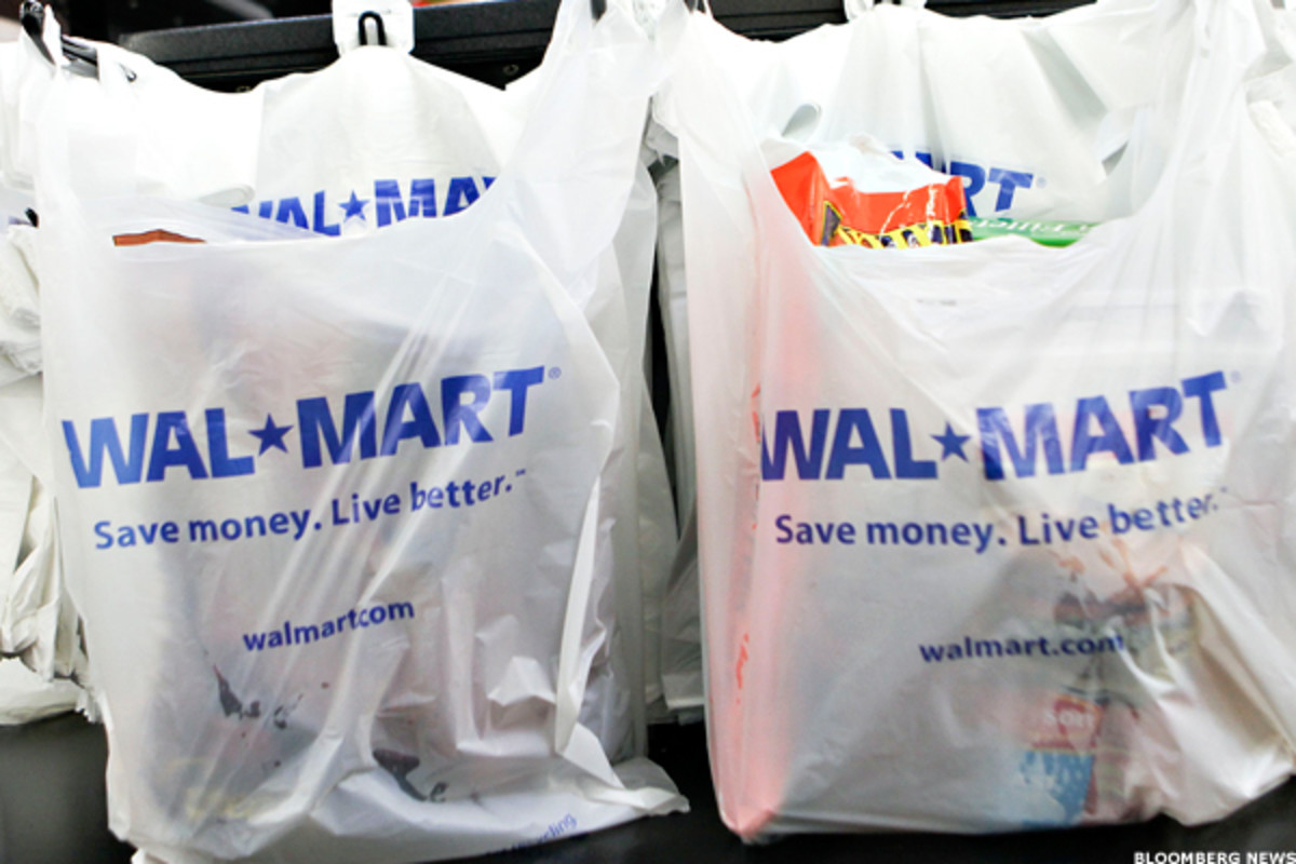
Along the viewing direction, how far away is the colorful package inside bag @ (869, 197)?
537 mm
